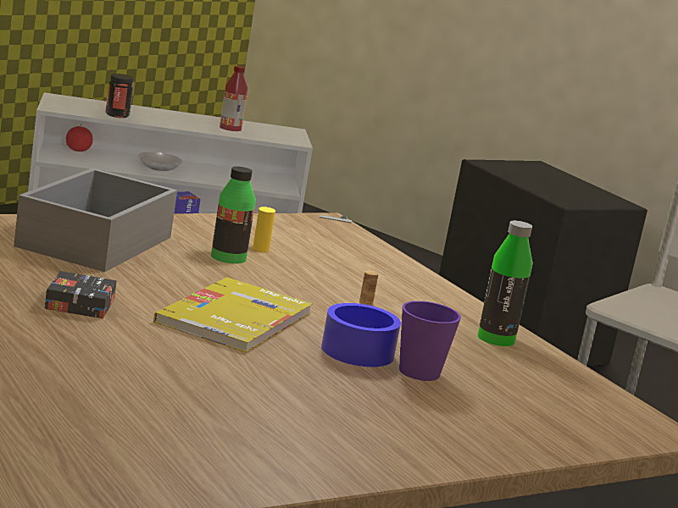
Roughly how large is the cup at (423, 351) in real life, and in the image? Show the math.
Real size ≈ 10.2 cm
Endpoints: (418, 379), (433, 302)
Size in pixels = √((433 − 418)² + (379 − 302)²) = 78 px
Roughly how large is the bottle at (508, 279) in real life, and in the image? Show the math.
Real size ≈ 17.0 cm
Endpoints: (494, 344), (521, 222)
Size in pixels = √((521 − 494)² + (344 − 222)²) = 125 px
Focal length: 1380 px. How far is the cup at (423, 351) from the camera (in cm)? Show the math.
Depth = focal length × real size ÷ size in pixels = 1380 × 10.2 ÷ 78 = 180.5 cm
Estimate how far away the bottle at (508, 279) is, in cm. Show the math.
Depth = focal length × real size ÷ size in pixels = 1380 × 17.0 ÷ 125 = 187.7 cm
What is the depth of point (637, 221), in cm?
446.3
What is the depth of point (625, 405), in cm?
172.1
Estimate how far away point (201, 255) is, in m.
2.002
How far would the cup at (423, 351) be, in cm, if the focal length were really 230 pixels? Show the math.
Depth = focal length × real size ÷ size in pixels = 230 × 10.2 ÷ 78 = 30.1 cm
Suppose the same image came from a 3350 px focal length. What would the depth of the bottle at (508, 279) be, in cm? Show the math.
Depth = focal length × real size ÷ size in pixels = 3350 × 17.0 ÷ 125 = 455.6 cm
